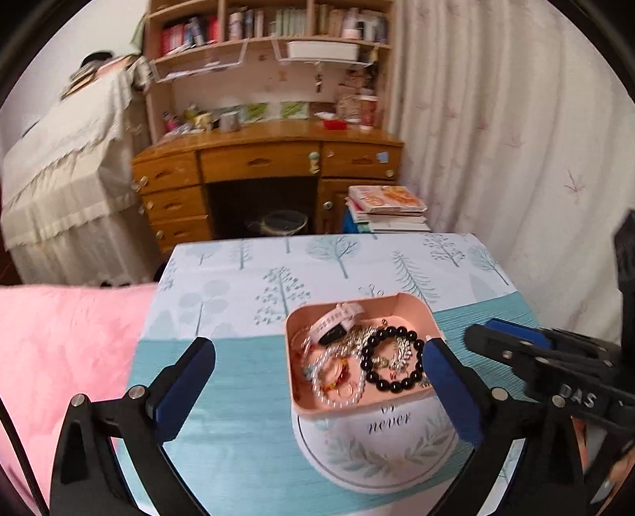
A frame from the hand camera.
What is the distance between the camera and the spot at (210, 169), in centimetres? 90.2 cm
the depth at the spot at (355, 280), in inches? 15.1 in
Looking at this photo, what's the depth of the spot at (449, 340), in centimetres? 29.8 cm
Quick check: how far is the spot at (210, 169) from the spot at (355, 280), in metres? 0.823 m
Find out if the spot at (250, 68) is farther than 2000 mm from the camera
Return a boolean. false
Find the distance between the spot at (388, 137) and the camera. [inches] 38.0 in
